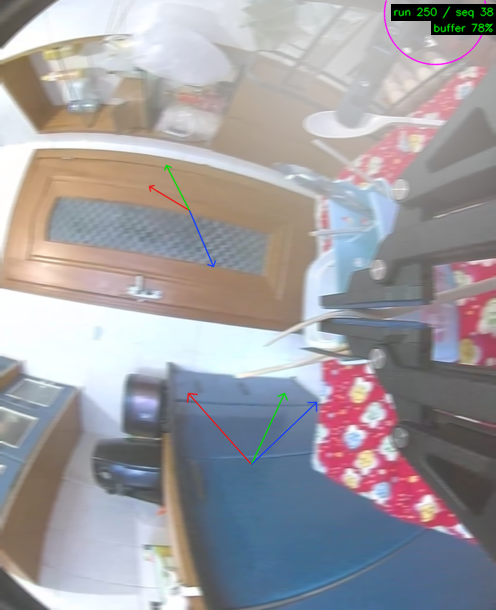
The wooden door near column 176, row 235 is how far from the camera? ~129.8 centimetres
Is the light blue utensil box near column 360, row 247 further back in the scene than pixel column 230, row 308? no
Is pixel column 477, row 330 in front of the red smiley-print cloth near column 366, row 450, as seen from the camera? yes
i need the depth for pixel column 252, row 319 ~145.0 centimetres
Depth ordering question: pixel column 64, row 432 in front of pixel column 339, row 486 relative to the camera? no
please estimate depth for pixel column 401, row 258 ~6.7 centimetres
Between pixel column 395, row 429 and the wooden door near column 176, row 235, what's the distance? ~137.1 centimetres
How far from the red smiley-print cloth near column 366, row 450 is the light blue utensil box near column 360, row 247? ~28.1 centimetres
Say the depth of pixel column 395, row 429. ~6.4 centimetres
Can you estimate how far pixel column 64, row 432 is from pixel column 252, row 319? ~120.9 centimetres
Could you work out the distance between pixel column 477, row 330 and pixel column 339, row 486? ~61.3 centimetres
